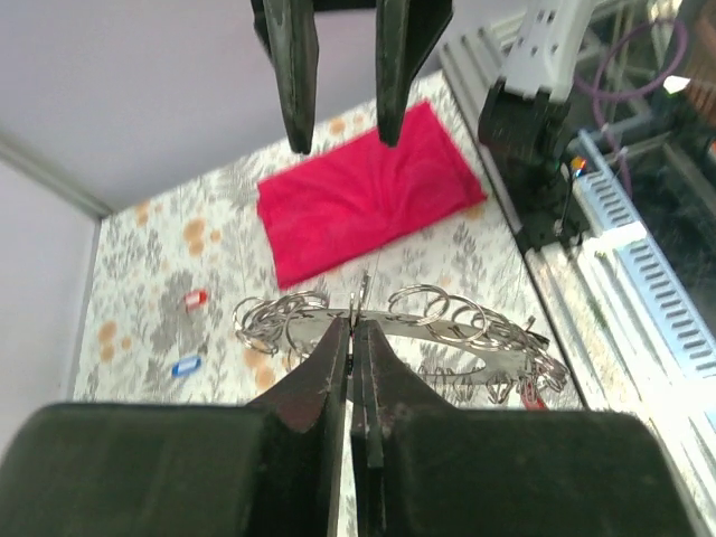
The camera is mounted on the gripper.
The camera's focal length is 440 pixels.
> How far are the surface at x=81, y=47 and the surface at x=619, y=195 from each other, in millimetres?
764 millimetres.
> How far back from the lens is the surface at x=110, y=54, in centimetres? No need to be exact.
64 centimetres.
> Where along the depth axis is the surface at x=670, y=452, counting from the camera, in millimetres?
389 millimetres.
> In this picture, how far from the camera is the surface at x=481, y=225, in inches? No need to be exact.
22 inches.
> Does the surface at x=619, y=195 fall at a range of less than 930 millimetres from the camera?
Yes.
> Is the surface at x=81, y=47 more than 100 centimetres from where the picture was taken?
No.
